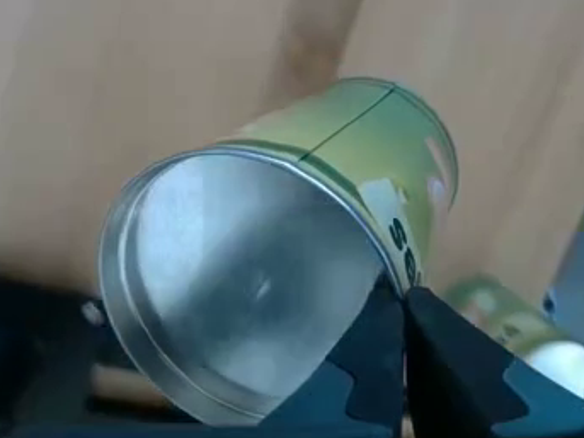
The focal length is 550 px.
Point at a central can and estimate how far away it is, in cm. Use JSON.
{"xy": [261, 227], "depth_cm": 13.9}
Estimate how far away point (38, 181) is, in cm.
33.4
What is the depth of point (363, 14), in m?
0.31
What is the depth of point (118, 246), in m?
0.13
